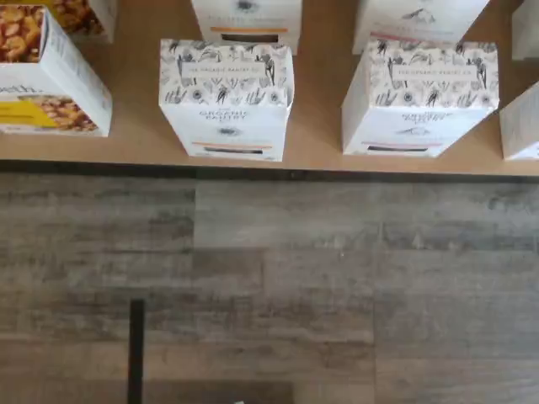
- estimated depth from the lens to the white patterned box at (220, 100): 46.9 centimetres
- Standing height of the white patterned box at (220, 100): 19.2 centimetres
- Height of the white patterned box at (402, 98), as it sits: 18.9 centimetres
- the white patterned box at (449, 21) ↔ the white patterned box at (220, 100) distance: 27.9 centimetres
